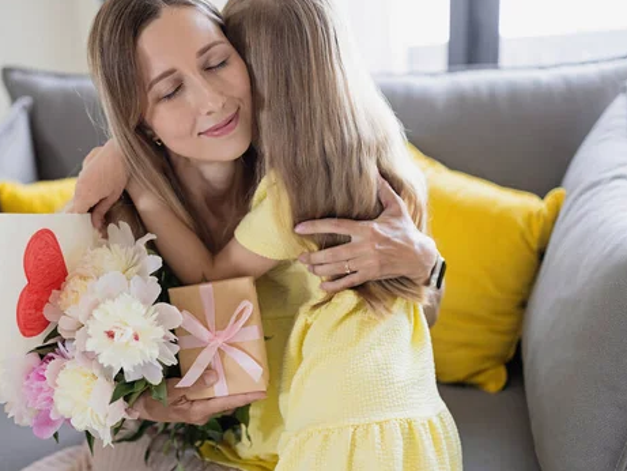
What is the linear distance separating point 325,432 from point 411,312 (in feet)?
0.69

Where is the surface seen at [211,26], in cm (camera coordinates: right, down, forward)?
(-14, -28, 99)

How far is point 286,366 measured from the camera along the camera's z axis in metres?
1.03

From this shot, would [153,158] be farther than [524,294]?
No

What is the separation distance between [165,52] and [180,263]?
1.00 feet

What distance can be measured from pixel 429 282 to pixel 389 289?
0.09m

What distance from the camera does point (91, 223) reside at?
3.50ft

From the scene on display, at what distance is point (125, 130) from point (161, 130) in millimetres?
54

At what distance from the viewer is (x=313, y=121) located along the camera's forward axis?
94cm

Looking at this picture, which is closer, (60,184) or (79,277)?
(79,277)

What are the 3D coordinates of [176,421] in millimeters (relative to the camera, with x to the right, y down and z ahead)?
(-195, 264, 1024)

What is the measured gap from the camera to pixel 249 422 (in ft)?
3.59

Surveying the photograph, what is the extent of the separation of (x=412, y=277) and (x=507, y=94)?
2.31 feet

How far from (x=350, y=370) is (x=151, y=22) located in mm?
531

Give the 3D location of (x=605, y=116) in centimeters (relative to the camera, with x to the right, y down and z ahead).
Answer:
(55, -22, 140)

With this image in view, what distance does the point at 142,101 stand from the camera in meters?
1.01

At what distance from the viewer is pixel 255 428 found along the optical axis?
1091 millimetres

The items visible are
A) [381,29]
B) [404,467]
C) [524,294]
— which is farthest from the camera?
[381,29]

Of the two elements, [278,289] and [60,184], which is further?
[60,184]

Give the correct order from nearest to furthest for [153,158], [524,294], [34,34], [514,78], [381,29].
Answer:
1. [153,158]
2. [524,294]
3. [514,78]
4. [381,29]
5. [34,34]

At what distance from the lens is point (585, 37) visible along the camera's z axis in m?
1.89

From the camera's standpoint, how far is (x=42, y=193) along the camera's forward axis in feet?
5.20

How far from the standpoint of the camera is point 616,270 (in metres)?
0.94
